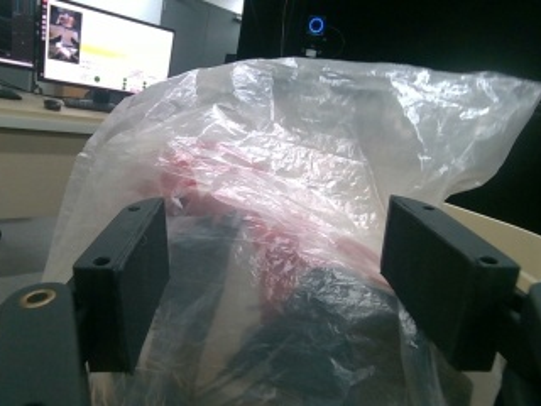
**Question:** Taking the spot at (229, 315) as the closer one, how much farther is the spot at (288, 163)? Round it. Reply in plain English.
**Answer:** From the viewpoint, the spot at (288, 163) is farther than the spot at (229, 315) by approximately 2 inches.

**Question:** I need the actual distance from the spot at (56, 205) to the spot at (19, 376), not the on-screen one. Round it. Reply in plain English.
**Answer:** distance from the spot at (56, 205) to the spot at (19, 376) is roughly 63 inches

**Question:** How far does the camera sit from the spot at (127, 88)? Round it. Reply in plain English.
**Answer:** Looking through the camera, the spot at (127, 88) is about 70 inches away.

